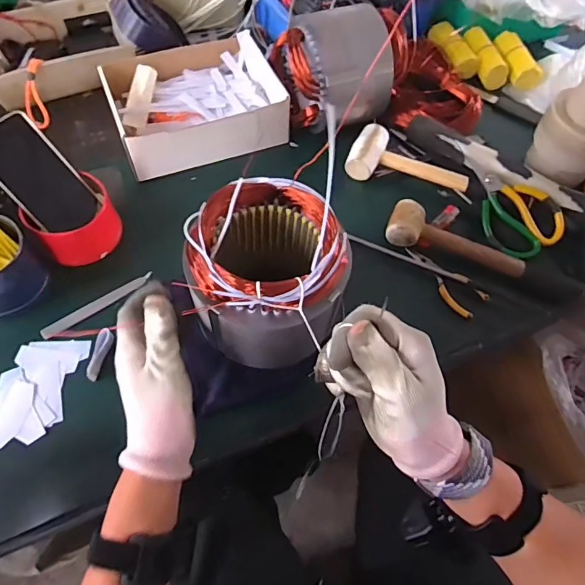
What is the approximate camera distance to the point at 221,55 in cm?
71.8

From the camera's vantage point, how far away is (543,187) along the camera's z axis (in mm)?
619

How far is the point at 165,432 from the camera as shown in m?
0.342

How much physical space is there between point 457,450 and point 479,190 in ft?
1.401

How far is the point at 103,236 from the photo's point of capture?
56.8 centimetres

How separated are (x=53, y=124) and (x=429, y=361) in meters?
0.686

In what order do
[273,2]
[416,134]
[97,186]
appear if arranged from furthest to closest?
[273,2], [416,134], [97,186]

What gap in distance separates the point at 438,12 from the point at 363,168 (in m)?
0.430

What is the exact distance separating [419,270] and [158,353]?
0.374m

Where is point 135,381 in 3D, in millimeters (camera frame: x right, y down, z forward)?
(-126, 71, 357)

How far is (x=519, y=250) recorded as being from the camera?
0.614 meters

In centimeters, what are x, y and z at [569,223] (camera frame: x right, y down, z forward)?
(38.2, -9.6, 61.5)

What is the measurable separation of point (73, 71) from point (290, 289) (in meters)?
0.599

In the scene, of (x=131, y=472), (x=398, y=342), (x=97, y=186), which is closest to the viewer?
(x=398, y=342)

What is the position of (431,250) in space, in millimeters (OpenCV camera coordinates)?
(189, -57, 605)

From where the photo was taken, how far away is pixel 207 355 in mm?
499

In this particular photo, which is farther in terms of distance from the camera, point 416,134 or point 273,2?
point 273,2

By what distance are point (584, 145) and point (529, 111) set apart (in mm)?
217

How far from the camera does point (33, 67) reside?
2.211ft

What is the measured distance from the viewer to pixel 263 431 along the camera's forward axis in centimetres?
51.0

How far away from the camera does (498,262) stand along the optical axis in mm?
586

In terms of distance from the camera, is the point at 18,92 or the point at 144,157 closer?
the point at 144,157
